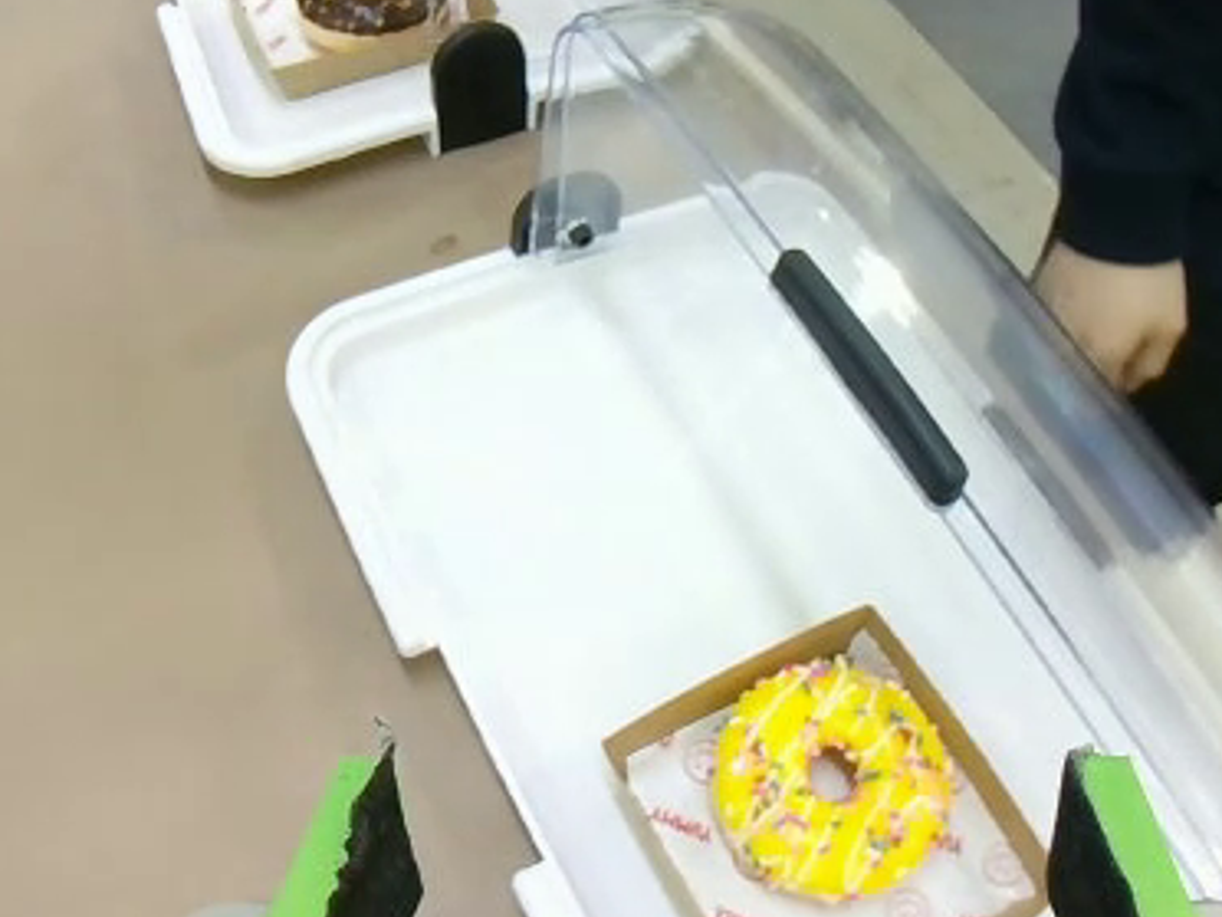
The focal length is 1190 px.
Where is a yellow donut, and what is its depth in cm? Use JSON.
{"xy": [813, 846], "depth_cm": 42.6}
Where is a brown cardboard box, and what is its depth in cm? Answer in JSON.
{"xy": [832, 639], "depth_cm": 47.7}
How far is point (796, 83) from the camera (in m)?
0.455
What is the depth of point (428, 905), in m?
0.426
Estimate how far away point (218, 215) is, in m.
0.600
